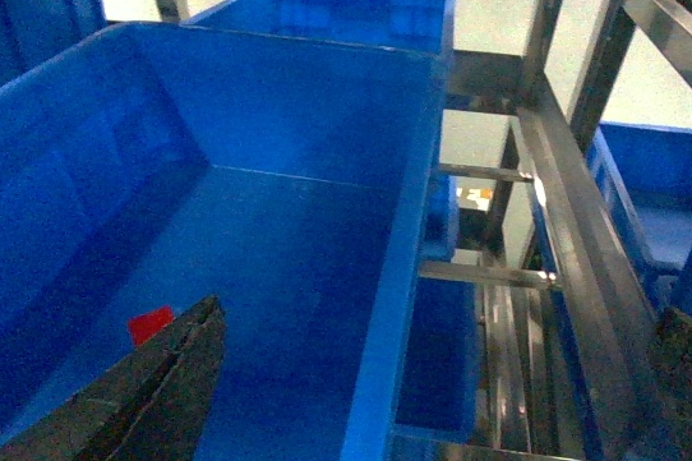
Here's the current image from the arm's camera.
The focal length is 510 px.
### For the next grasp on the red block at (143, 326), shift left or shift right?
left

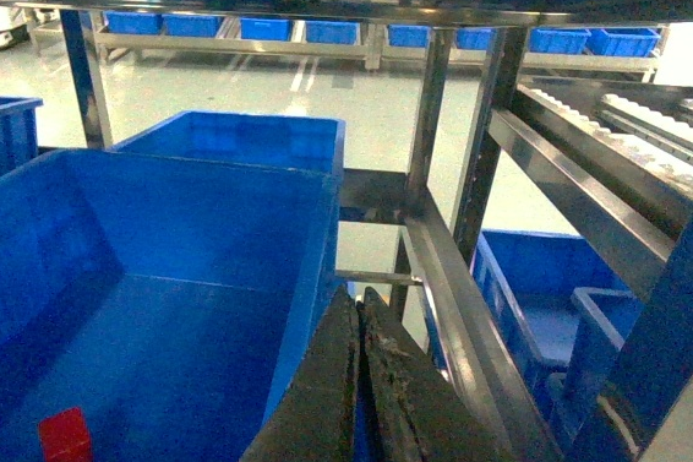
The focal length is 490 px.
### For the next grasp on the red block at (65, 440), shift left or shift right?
left

